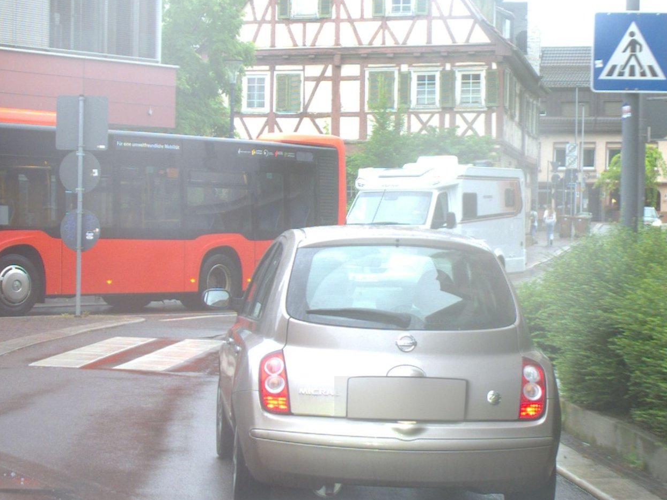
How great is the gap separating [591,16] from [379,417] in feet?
18.7

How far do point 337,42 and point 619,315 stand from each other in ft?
161

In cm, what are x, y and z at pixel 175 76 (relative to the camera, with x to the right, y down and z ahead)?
(-317, -345, 3673)

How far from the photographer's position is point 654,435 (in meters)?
11.6

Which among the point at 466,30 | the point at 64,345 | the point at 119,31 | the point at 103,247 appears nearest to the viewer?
the point at 64,345

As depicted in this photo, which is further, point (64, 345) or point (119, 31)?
point (119, 31)

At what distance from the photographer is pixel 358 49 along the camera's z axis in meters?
60.1

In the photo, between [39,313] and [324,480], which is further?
[39,313]

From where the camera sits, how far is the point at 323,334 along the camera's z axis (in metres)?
8.87

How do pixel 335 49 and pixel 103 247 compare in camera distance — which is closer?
pixel 103 247

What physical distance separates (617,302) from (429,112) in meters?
47.7

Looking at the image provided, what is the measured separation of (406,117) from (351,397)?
155ft

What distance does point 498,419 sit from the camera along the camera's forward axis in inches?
346

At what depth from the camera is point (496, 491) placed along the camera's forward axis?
8.72 metres

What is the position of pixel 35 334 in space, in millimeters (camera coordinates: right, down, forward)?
(-3586, 1011, 21981)

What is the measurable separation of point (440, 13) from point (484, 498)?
51.2 m

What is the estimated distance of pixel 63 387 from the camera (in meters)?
16.1

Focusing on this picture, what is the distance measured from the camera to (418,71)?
5962 cm

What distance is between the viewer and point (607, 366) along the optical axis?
1210 cm

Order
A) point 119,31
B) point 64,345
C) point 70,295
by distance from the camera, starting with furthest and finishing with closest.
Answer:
point 119,31
point 70,295
point 64,345

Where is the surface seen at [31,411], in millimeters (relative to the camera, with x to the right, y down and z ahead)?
(-2401, 1276, 14557)

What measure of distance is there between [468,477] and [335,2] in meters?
52.4

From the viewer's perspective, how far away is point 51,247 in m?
27.1
